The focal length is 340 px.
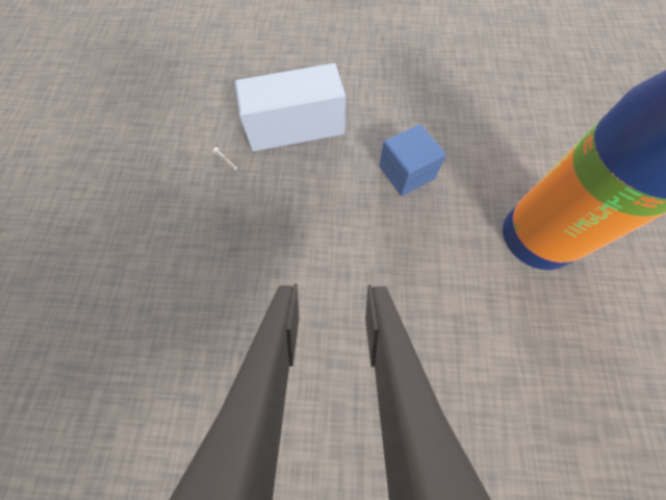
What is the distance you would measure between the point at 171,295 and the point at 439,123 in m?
0.224

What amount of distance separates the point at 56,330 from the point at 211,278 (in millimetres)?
94

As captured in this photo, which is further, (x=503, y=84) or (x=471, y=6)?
(x=471, y=6)

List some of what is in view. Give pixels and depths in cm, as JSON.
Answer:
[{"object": "bottle", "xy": [597, 184], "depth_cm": 14.3}, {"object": "bolt", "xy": [224, 158], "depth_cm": 24.1}, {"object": "block", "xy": [411, 159], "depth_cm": 20.8}]

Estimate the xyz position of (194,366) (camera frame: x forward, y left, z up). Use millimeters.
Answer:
(192, 79, -66)

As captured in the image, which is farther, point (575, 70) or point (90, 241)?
point (575, 70)

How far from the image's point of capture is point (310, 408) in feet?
0.600

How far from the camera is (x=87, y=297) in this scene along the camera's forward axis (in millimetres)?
208

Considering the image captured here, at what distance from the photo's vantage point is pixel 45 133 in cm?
25.7

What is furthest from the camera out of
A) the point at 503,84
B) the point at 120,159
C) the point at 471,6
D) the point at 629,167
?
the point at 471,6

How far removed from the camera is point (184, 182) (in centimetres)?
23.9

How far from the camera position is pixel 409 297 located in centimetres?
20.5

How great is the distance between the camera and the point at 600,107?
258mm

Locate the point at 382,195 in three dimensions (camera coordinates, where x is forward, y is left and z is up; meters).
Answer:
(0.232, -0.034, 0.038)

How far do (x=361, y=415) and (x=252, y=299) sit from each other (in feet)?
0.298

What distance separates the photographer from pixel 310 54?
0.934ft

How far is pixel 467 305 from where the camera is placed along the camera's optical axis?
0.203m

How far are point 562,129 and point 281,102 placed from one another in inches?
8.16
